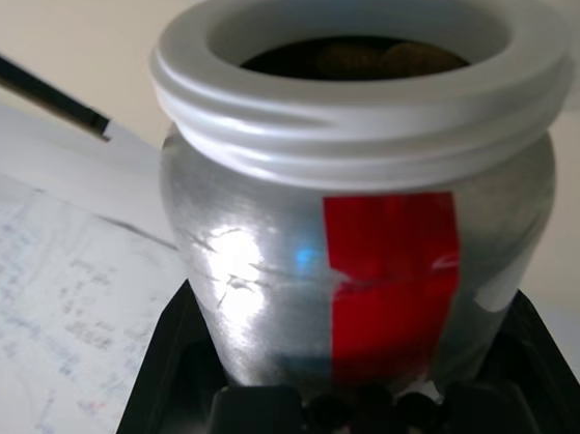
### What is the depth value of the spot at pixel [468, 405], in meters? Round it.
0.06 m.

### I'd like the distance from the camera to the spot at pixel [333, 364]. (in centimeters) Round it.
7 cm.

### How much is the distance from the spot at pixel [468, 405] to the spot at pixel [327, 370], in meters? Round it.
0.02 m.

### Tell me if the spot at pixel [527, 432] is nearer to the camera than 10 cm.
Yes.

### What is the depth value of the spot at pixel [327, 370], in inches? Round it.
3 in.

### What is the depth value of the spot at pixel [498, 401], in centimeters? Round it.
6 cm.

